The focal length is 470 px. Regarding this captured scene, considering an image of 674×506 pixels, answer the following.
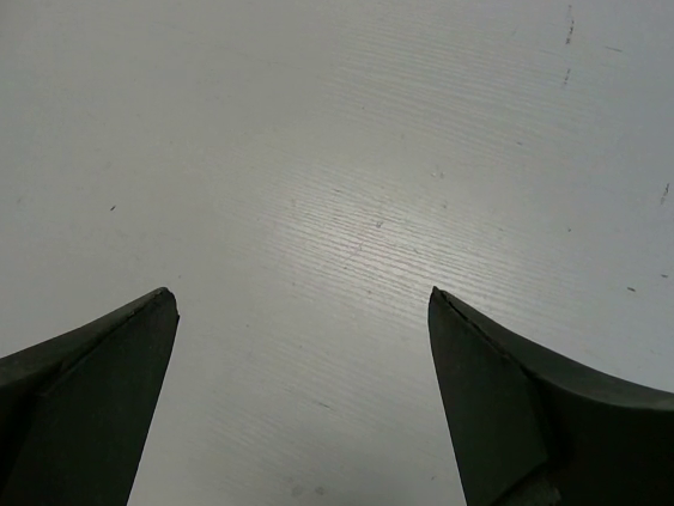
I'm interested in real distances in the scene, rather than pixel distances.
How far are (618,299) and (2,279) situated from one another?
1.481 feet

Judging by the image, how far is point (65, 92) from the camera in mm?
396

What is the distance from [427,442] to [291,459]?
0.089 metres

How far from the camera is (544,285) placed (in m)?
0.308

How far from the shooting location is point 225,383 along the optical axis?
32.3cm

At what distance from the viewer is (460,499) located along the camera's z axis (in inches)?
11.35

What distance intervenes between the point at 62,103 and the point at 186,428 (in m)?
0.294

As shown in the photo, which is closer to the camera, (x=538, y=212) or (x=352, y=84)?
(x=538, y=212)

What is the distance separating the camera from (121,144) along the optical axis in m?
0.377

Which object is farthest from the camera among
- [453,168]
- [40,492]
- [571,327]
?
[453,168]

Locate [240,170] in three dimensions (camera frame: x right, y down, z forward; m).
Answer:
(-0.074, -0.063, 0.357)

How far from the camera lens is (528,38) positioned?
0.348 meters

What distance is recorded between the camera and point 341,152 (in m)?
0.348

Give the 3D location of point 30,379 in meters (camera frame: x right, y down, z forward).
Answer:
(-0.051, 0.021, 0.076)

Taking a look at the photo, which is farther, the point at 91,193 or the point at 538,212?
the point at 91,193

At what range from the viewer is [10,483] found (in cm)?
7.0

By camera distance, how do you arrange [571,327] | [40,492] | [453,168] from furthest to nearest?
[453,168] → [571,327] → [40,492]

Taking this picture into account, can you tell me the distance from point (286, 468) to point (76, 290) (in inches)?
8.20

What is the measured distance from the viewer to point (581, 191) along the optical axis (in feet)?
1.044

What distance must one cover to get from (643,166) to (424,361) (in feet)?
0.643

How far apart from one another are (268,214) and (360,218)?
2.69 inches

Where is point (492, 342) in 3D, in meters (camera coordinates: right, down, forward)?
(0.033, 0.019, 0.100)

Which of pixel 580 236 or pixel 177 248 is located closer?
pixel 580 236
